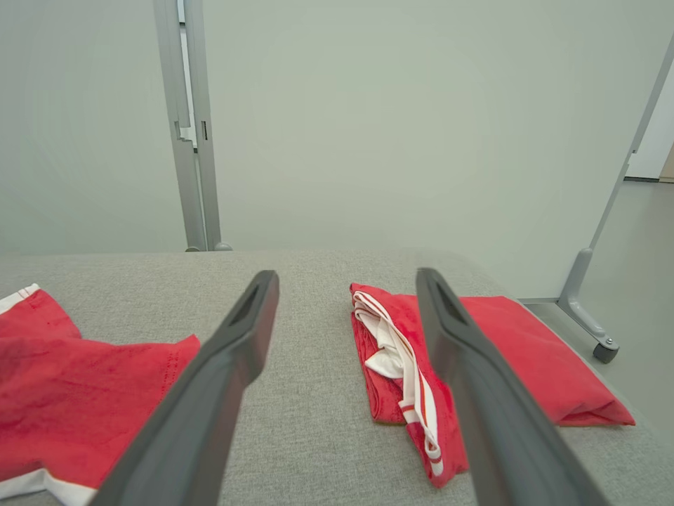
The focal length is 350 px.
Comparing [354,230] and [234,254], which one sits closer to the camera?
[234,254]

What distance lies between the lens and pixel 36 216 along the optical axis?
644 millimetres

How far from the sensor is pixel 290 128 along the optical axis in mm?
652

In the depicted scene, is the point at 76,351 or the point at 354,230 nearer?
the point at 76,351

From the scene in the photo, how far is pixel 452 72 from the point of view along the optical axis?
0.65 meters

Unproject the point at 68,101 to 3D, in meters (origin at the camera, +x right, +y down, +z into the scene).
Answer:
(-0.455, -0.257, 0.562)

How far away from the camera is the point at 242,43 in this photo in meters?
0.57

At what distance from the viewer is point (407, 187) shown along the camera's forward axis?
0.75m

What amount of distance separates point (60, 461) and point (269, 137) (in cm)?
57.8

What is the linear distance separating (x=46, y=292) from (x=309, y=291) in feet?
0.84

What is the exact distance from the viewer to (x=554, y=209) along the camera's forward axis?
837mm

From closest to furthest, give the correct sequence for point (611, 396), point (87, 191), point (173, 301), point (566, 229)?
point (611, 396), point (173, 301), point (87, 191), point (566, 229)

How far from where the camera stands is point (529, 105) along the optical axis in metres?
0.70

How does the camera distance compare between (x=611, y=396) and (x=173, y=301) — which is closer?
(x=611, y=396)

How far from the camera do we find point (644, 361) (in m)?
0.96

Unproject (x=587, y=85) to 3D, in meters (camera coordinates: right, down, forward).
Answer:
(0.518, -0.347, 0.699)

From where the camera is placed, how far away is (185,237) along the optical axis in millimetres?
726

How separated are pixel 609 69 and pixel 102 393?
975 millimetres

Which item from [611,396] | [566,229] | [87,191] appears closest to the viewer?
[611,396]

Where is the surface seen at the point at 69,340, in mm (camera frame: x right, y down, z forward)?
(-179, 58, 224)

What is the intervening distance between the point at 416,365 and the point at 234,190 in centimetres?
56.1

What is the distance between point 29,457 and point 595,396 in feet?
1.24

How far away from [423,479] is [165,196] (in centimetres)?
65.9
